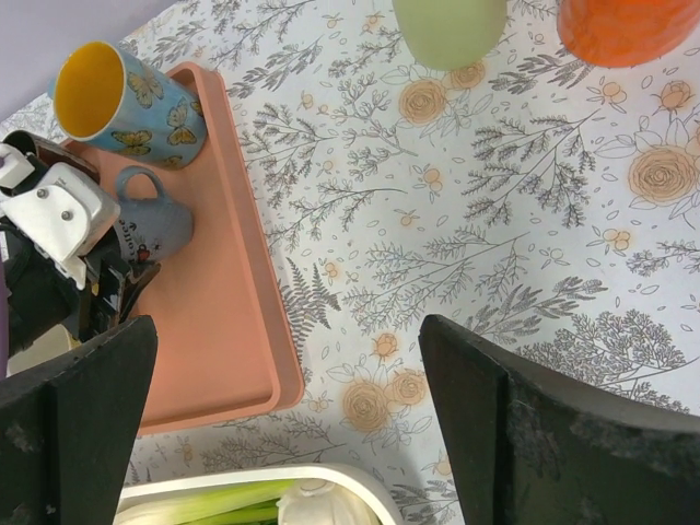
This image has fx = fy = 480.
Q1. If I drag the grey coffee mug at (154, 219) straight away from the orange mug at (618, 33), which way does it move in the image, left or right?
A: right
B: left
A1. B

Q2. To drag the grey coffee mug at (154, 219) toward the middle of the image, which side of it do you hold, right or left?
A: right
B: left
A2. A

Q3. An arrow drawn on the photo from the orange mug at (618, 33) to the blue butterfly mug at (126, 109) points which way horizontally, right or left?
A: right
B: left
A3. B

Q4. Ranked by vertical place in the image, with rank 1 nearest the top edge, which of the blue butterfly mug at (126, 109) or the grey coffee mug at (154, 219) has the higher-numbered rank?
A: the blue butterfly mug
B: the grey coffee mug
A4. B

